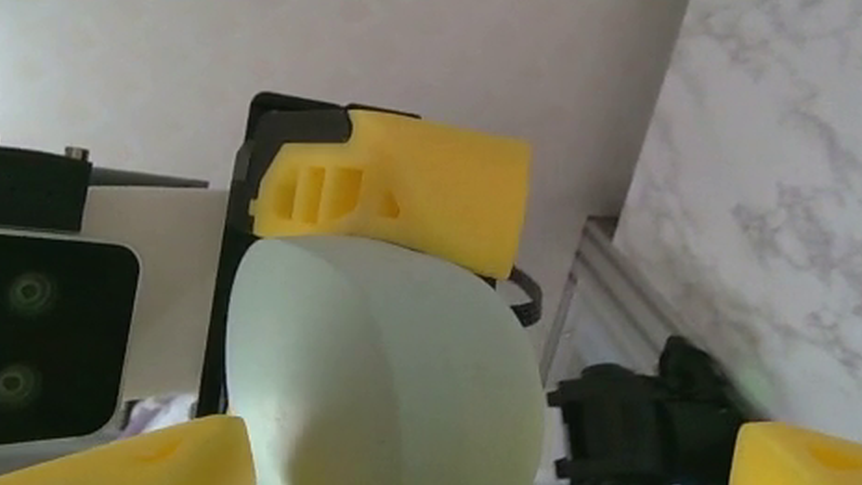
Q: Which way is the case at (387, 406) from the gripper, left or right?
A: Left.
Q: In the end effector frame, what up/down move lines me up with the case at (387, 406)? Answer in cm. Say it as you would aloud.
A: One centimetre up.
